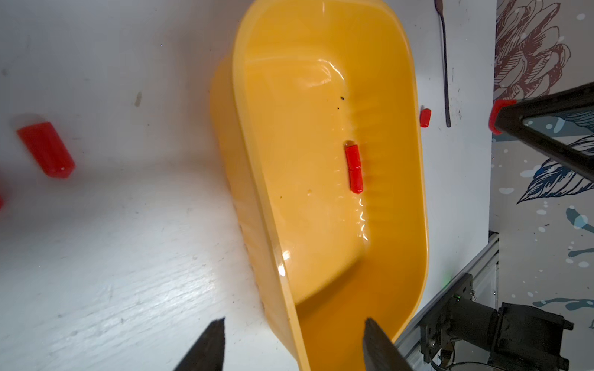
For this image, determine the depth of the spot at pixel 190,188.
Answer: 6.3 in.
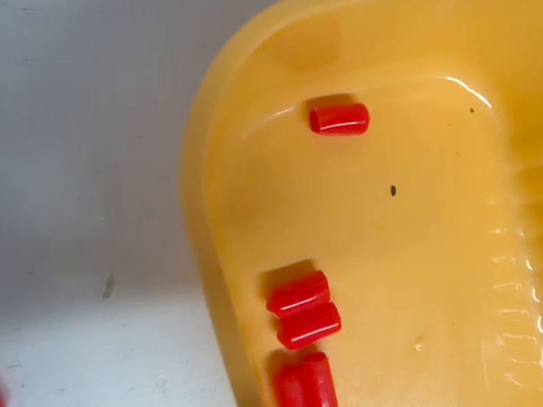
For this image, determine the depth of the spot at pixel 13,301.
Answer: 6.4 in.
